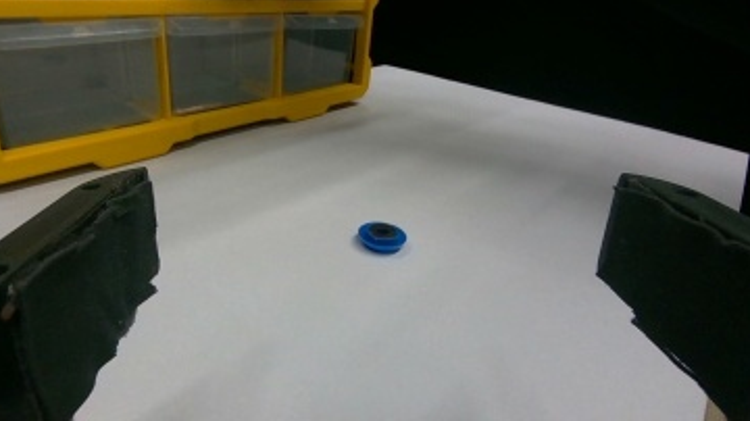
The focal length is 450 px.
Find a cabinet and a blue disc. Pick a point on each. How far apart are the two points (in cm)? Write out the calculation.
Cabinet: pixel (155, 134), depth ≈ 35.4 cm
Blue disc: pixel (382, 236), depth ≈ 27.0 cm
Difference across the image ≈ 18.2 cm
Depth difference = 35.4 − 27.0 = 8.4 cm
Distance = √(difference across the image² + depth difference²) = √(18.2² + 8.4²) = 20.0 cm
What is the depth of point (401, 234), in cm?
27.3
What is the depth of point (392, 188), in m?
0.346
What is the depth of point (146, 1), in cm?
32.3
